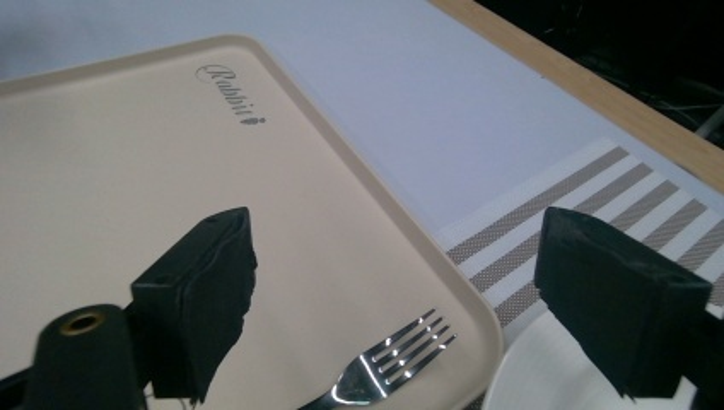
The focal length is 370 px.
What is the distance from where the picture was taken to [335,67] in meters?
0.373

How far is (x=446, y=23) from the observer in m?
0.454

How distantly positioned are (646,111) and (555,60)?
0.364 ft

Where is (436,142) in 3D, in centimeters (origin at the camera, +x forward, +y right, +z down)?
(31.5, 6.3, -5.2)

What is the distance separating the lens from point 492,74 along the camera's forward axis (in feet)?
1.280

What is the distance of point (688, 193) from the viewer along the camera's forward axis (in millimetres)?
303

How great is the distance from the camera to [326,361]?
19.7 centimetres

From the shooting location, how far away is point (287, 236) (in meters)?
0.242

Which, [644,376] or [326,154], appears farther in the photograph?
[326,154]

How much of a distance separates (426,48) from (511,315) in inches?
12.03

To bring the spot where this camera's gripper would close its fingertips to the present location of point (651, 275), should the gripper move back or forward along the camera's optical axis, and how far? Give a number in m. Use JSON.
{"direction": "back", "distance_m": 0.051}

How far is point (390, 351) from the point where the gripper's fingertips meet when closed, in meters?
0.116

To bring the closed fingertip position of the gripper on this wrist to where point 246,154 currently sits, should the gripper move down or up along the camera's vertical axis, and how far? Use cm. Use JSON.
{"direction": "up", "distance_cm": 4.5}

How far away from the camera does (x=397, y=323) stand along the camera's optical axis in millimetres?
212

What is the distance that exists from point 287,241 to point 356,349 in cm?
8.0

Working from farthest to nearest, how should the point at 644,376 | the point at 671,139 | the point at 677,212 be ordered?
1. the point at 671,139
2. the point at 677,212
3. the point at 644,376

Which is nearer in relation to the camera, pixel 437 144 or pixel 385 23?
pixel 437 144

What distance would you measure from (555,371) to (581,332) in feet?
0.391

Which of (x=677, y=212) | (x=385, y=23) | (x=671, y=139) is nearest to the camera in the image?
(x=677, y=212)

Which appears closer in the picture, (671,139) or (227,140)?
(227,140)

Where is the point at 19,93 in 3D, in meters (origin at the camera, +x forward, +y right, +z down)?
(0.304, -0.281, -0.092)

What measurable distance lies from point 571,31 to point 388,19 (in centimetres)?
150.1

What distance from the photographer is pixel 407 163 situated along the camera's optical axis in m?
0.296

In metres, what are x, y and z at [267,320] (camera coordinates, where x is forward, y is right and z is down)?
(0.207, -0.053, 0.065)

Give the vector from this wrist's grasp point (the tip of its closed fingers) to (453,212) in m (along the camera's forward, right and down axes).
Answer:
(0.156, 0.058, -0.001)

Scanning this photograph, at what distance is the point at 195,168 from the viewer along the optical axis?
10.72 inches

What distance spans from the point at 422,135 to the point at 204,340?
0.277 m
